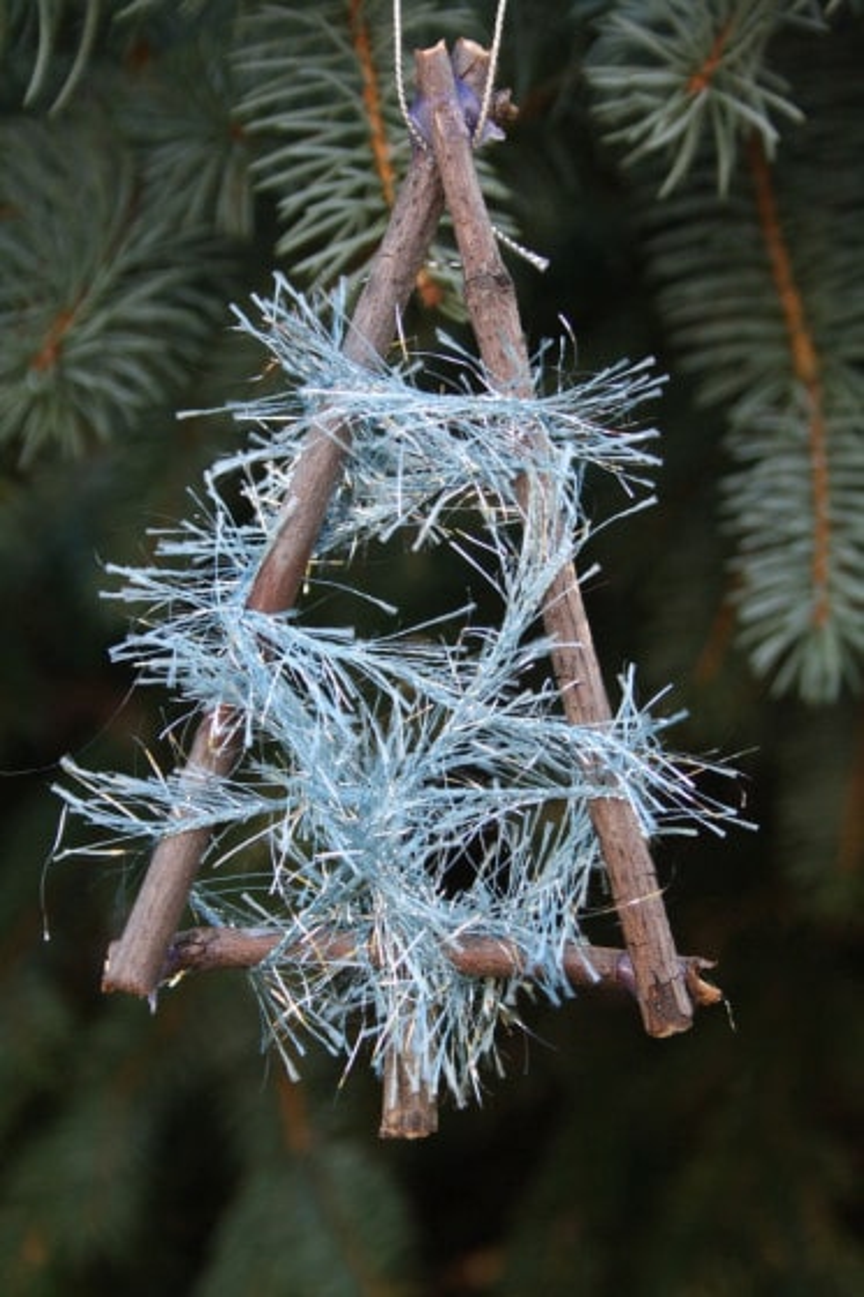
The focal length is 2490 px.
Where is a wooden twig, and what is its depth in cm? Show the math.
Pixel: (561, 591)
Opposite edges: (429, 49), (672, 1029)
Span in the image = sqrt((672 - 429)^2 + (1029 - 49)^2) = 1010 px
True span: about 12.9 cm
Distance from the camera = focal length * true span / span in the image = 2490 * 12.9 / 1010 = 31.8 cm
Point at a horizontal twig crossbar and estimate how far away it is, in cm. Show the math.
Pixel: (457, 950)
Opposite edges: (110, 955), (721, 992)
Span in the image = sqrt((721 - 110)^2 + (992 - 955)^2) = 612 px
True span: about 7.9 cm
Distance from the camera = focal length * true span / span in the image = 2490 * 7.9 / 612 = 32.1 cm
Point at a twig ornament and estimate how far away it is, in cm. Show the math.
Pixel: (422, 721)
Opposite edges: (394, 1129), (422, 54)
Span in the image = sqrt((422 - 394)^2 + (1129 - 54)^2) = 1075 px
True span: about 14.1 cm
Distance from the camera = focal length * true span / span in the image = 2490 * 14.1 / 1075 = 32.7 cm
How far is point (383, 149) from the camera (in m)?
0.37
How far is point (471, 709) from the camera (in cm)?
32.0
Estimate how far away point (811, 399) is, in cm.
38.6
